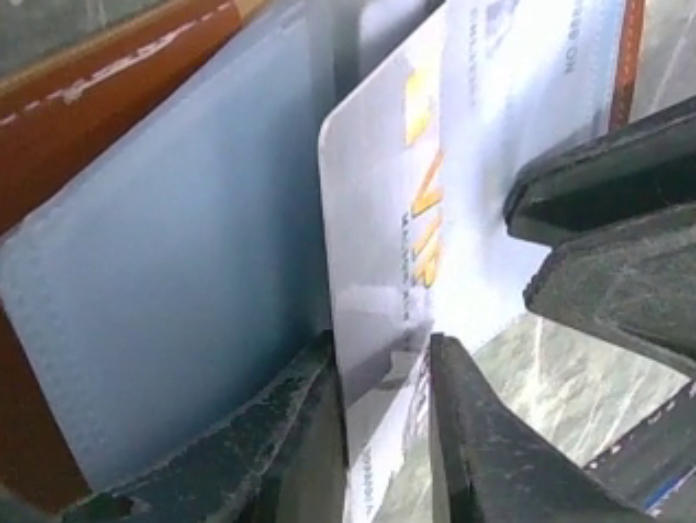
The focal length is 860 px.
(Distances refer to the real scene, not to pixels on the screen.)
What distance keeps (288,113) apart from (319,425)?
43mm

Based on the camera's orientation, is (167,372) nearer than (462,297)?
Yes

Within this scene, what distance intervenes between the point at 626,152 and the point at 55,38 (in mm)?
105

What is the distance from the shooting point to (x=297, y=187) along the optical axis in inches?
4.97

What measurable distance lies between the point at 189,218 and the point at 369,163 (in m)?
0.028

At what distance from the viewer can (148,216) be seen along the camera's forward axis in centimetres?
11.0

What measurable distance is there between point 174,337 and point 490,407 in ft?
0.143

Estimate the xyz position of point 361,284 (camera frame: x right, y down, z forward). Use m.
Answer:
(0.002, 0.004, 0.135)

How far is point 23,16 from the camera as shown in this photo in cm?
10.3

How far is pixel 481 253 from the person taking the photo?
169mm

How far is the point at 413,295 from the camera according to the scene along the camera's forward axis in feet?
0.484

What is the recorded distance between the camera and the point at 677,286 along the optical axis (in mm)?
142

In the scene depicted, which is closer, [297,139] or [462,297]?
[297,139]

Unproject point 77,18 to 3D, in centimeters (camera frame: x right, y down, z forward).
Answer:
(-3.3, -3.0, 10.7)

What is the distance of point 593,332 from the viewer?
0.493 ft

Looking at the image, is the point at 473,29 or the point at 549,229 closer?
the point at 473,29

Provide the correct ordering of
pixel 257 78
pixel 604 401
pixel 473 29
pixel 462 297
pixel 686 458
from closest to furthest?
pixel 257 78, pixel 473 29, pixel 462 297, pixel 604 401, pixel 686 458

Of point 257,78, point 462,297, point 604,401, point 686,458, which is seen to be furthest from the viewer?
point 686,458

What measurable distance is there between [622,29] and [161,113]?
10.5 cm

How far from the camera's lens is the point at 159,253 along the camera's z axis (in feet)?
0.370

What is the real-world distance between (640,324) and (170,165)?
0.086 metres

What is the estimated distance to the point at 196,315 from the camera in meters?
0.121

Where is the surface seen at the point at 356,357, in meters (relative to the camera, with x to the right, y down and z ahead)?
(0.002, 0.015, 0.138)
